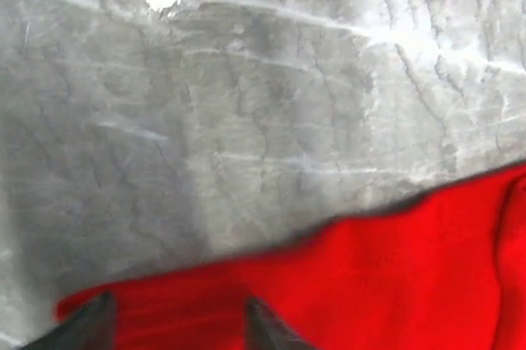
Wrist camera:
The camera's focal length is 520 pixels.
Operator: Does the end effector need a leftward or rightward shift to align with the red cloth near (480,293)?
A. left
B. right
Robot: B. right
